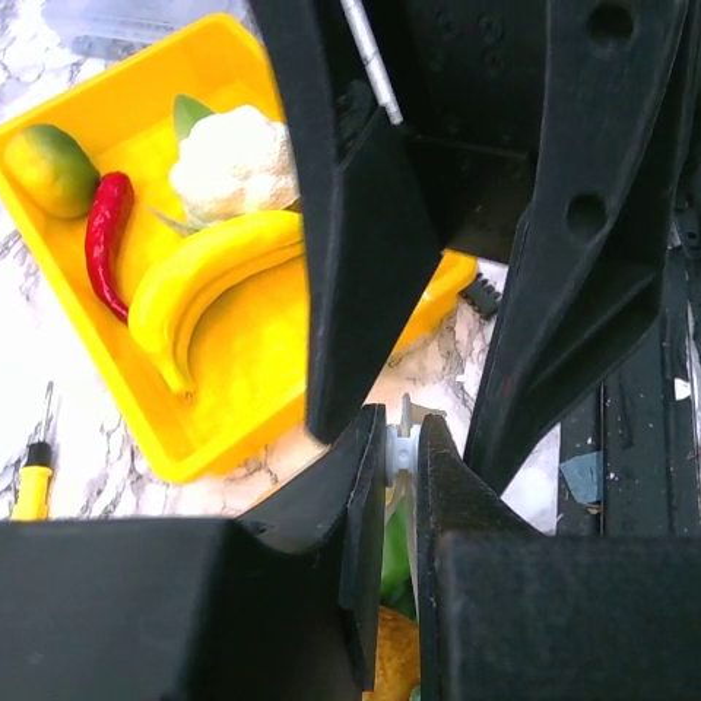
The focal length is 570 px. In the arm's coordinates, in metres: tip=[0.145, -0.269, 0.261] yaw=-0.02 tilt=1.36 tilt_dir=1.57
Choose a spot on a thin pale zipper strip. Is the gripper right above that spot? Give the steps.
Thin pale zipper strip: pixel (403, 435)
Going straight down, the gripper lands at: (449, 563)
Gap right in the image: about 0.003 m
Gap up in the image: about -0.008 m (as if seen from straight overhead; perspective puts the point's pixel above the landing spot)
Image right, in the arm's axes = (cos(yaw), sin(yaw)) = (cos(-0.02), sin(-0.02)) = (1.000, -0.020)
Image up, in the arm's axes = (-sin(yaw), cos(yaw)) = (0.020, 1.000)
Move = gap right * image right + gap up * image up = 0.003 * (1.000, -0.020) + (-0.008) * (0.020, 1.000) = (0.003, -0.008) m
Target = tip + move = (0.145, -0.269) + (0.003, -0.008) = (0.148, -0.277) m
Length of the move = sqrt(0.003^2 + (-0.008)^2) = 0.009 m
Lined up (within 0.02 m)? 0.009 < 0.02, so yes
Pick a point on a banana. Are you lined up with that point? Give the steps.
Banana: pixel (209, 285)
Going straight down, the gripper lands at: (449, 563)
Gap right in the image: about -0.170 m
Gap up in the image: about 0.189 m
Image right, in the arm's axes = (cos(yaw), sin(yaw)) = (cos(-0.02), sin(-0.02)) = (1.000, -0.020)
Image up, in the arm's axes = (-sin(yaw), cos(yaw)) = (0.020, 1.000)
Move = gap right * image right + gap up * image up = -0.170 * (1.000, -0.020) + 0.189 * (0.020, 1.000) = (-0.166, 0.192) m
Target = tip + move = (0.145, -0.269) + (-0.166, 0.192) = (-0.021, -0.077) m
Length of the move = sqrt((-0.166)^2 + 0.192^2) = 0.254 m
Lined up (within 0.02 m)? 0.254 >= 0.02, so no
